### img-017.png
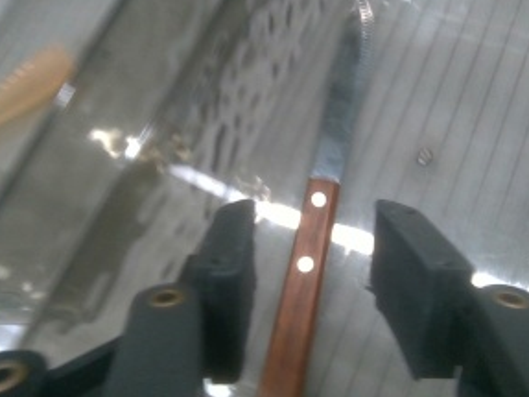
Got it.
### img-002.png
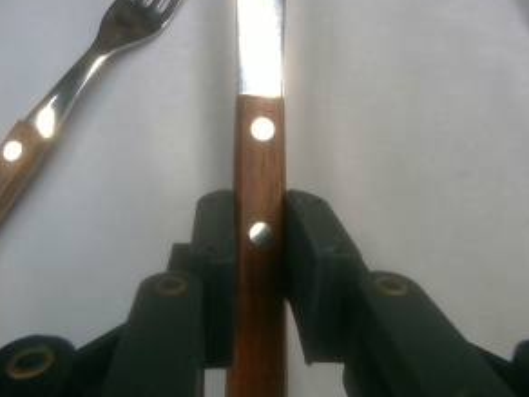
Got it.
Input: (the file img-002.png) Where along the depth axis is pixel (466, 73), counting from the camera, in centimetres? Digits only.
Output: 15.3
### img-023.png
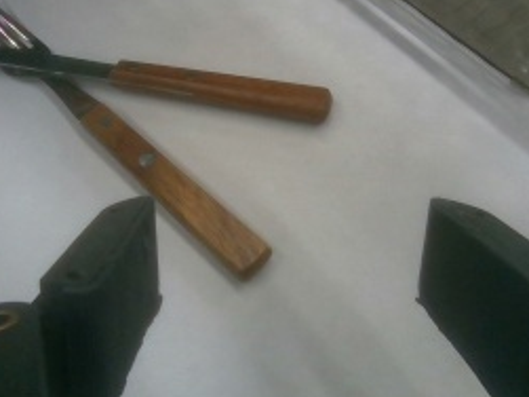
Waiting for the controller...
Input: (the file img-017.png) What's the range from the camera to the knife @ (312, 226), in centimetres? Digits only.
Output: 17.0
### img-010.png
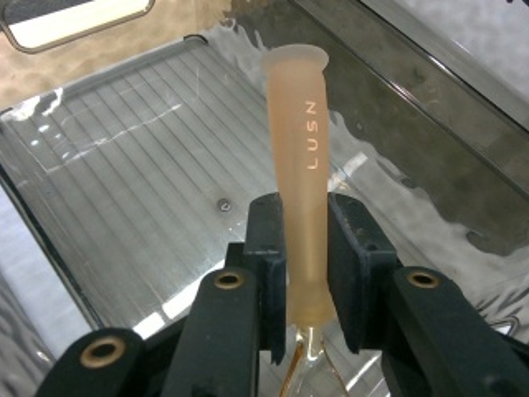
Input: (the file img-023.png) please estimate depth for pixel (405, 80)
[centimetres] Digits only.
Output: 21.2
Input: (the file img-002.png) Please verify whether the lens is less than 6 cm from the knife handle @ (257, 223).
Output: Nope
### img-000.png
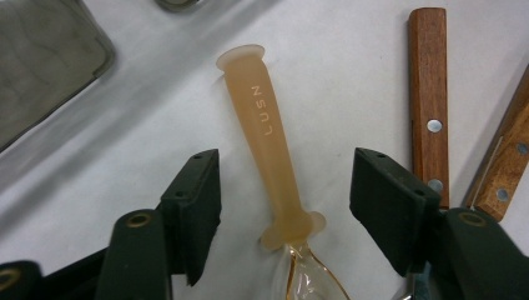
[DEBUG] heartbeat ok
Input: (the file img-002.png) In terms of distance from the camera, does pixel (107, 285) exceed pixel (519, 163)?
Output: Nope
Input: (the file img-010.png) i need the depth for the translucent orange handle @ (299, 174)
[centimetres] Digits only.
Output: 9.3
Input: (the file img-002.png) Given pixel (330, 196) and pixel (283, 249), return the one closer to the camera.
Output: pixel (283, 249)
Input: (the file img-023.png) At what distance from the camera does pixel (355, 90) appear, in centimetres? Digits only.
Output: 21.0
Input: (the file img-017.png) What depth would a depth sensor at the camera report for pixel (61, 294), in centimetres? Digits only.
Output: 15.5
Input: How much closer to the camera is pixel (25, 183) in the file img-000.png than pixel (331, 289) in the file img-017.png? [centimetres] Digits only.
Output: 6.3
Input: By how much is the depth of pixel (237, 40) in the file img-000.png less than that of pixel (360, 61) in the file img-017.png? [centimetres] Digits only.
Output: 7.0
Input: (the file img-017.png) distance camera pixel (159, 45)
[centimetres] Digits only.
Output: 15.3
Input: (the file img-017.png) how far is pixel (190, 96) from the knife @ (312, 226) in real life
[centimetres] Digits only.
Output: 8.8
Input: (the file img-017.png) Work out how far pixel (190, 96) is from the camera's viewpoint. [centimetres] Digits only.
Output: 19.9
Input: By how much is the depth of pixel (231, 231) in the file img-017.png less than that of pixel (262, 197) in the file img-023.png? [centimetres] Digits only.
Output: 9.5
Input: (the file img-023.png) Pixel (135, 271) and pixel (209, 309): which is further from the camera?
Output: pixel (209, 309)
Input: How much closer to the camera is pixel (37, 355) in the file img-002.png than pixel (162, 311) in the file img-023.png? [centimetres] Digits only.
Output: 11.0
